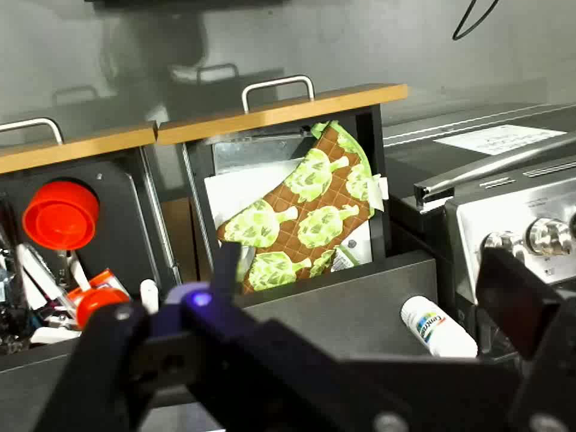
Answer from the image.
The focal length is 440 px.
whats closer to the camera the oven mitt at (306, 210) or the point at (21, 23)
Tell me briefly. Answer: The oven mitt at (306, 210) is the nearer one.
whats closer to the camera the point at (157, 225) or the point at (340, 21)
Tell me briefly. Answer: The point at (157, 225) is the nearer one.
whats closer to the camera the point at (0, 42) or the point at (506, 27)
Tell me briefly. Answer: The point at (0, 42) is the nearer one.
whats closer to the camera the point at (559, 331) or the point at (392, 179)
Tell me briefly. Answer: The point at (559, 331) is the nearer one.
